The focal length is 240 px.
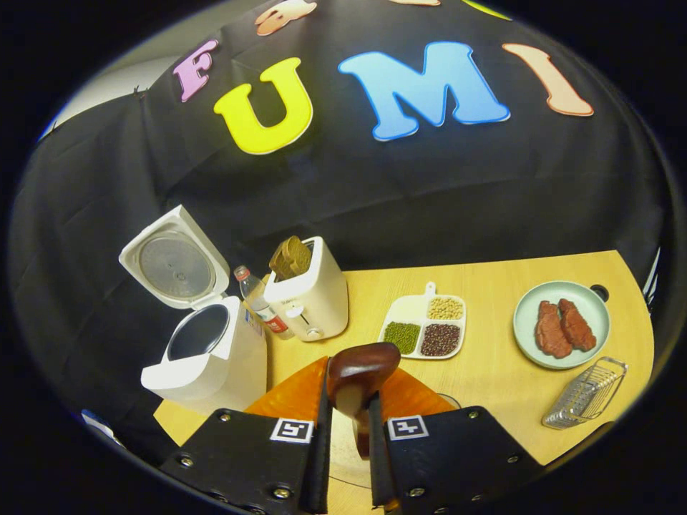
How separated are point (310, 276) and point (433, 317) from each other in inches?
9.82

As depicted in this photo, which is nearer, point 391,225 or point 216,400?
point 216,400

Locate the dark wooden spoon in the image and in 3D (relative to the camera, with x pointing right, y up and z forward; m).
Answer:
(361, 367), at (0.007, -0.052, 0.087)

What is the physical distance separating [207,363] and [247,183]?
60.7cm

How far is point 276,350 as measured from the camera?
19.52 inches

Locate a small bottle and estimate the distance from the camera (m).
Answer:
[259, 305], 0.459 m

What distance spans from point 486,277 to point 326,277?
352mm

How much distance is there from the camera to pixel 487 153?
0.422 metres

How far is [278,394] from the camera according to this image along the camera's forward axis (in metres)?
0.091

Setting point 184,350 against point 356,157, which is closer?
point 184,350

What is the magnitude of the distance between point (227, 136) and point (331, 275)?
60.1 centimetres

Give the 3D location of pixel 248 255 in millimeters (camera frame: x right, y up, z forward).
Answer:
(-365, 9, 842)

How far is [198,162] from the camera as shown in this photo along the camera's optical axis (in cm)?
65.2

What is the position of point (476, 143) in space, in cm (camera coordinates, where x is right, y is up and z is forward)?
(31.2, 31.0, 42.0)

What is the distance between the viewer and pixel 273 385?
40.1 centimetres

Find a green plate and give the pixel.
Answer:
[534, 342]

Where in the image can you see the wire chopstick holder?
(585, 402)

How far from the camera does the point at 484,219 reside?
519 mm

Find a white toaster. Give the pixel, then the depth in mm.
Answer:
(309, 298), 412 mm

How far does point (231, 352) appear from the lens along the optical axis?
336 mm

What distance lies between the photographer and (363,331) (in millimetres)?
462

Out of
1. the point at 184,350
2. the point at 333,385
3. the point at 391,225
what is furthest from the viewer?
the point at 391,225

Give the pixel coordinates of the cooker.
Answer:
[205, 350]
